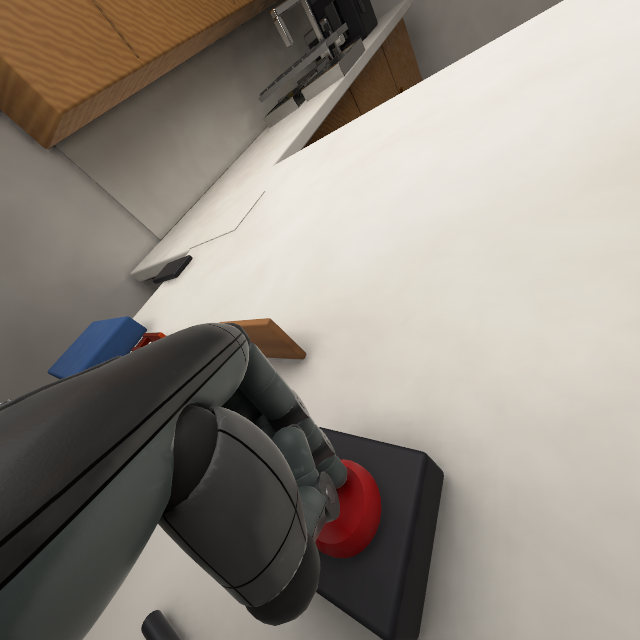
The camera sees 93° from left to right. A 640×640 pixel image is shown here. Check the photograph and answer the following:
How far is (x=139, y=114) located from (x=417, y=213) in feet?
5.85

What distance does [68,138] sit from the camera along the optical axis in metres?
1.31

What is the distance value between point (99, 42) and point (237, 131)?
91.4cm

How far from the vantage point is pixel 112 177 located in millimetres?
1435

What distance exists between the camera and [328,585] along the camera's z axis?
0.17 m

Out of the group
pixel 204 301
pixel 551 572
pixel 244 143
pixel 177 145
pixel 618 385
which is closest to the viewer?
pixel 551 572

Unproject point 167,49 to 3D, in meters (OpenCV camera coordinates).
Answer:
(-0.684, -1.214, 1.354)

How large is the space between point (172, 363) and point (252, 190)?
1.15 meters

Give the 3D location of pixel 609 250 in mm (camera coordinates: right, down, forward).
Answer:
(230, -55, 239)

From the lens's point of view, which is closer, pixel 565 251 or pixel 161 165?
pixel 565 251

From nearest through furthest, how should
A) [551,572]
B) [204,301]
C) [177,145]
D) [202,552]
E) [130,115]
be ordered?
[202,552] < [551,572] < [204,301] < [130,115] < [177,145]

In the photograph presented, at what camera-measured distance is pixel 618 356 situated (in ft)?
0.63

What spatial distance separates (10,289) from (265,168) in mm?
1102

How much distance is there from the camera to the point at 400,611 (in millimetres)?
148

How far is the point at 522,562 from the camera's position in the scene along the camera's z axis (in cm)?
16.0

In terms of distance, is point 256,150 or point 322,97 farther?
point 256,150

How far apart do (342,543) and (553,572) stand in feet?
0.35

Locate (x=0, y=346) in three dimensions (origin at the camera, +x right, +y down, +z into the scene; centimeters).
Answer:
(-121.2, 10.1, 114.4)

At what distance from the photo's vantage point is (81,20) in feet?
3.65

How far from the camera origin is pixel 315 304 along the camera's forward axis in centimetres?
42.0

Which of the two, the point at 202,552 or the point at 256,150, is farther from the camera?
the point at 256,150

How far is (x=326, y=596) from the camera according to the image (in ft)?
0.54

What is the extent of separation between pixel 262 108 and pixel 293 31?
0.91 metres
